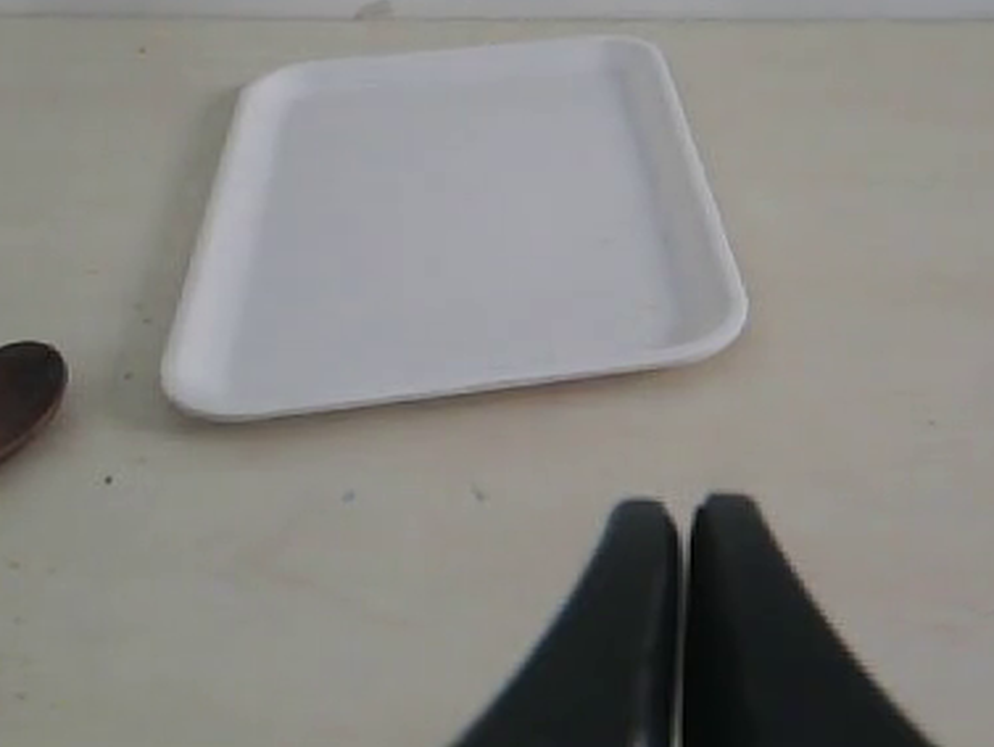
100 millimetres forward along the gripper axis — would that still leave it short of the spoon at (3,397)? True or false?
True.
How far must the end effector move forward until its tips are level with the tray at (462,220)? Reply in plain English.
The approach-axis offset between the TCP and the tray at (462,220) is 39.0 centimetres.
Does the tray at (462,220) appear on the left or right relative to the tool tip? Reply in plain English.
Relative to the end effector, the tray at (462,220) falls on the left.
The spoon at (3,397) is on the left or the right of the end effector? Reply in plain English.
Horizontally, the spoon at (3,397) is offset from the gripper to the left.
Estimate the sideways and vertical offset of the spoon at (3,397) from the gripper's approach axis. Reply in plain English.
To line the gripper up with the spoon at (3,397) in its own frame, it should move 21.6 centimetres left and 12.0 centimetres down.
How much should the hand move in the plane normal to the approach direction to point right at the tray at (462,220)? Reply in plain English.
To line the gripper up with the tray at (462,220) in its own frame, it should move 8.7 centimetres left and 10.1 centimetres down.
